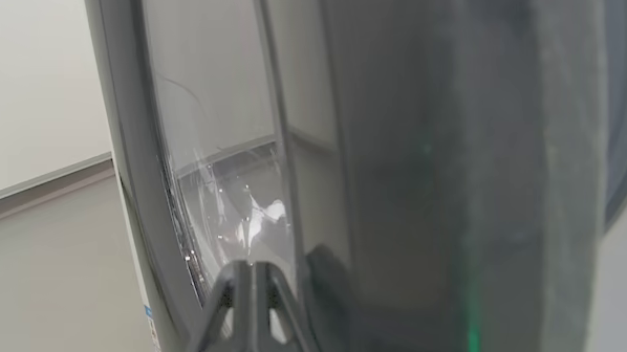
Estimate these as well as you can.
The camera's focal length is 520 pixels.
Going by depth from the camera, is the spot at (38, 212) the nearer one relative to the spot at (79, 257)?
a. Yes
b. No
b
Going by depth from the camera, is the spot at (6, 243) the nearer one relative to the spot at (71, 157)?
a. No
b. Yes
b
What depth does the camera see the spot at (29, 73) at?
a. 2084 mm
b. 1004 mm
b
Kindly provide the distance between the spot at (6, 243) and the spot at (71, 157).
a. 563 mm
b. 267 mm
b
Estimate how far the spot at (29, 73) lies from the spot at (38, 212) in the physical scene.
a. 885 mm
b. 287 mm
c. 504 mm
b
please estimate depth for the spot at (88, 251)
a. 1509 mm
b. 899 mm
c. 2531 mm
b
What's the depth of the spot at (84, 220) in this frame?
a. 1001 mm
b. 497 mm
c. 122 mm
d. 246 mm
a
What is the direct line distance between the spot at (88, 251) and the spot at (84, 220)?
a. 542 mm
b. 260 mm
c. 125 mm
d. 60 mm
c
